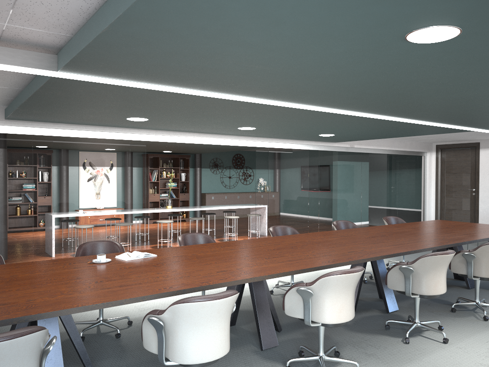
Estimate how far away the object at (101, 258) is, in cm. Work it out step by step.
Opposite edges: (92, 260), (111, 260)
Real size ≈ 14.5 cm
Apparent size = 111 - 92 = 19 px
Focal length ≈ 420 px
Distance = focal length · real size / apparent size = 420 · 14.5 / 19 = 320.5 cm
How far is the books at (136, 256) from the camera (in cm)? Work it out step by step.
Opposite edges: (116, 258), (153, 254)
Real size ≈ 30.6 cm
Apparent size = √((153 - 116)² + (258 - 254)²) = 37 px
Distance = focal length · real size / apparent size = 420 · 30.6 / 37 = 347.4 cm
